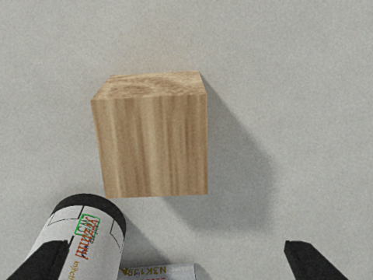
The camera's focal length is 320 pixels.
Question: What's the z-distance of the cube at pixel (152, 134) from the camera, in cm?
Answer: approx. 15.2 cm

Question: Now find how far the battery at pixel (159, 272) is from the cube at pixel (152, 134). Answer in cm.
Answer: approx. 13.5 cm

Question: Find the distance between point (329, 61) and the camera. Answer in cm.
Answer: approx. 19.6 cm

Question: Measure point (329, 61) to point (123, 123), straight line. Answer in cm.
Answer: approx. 12.9 cm

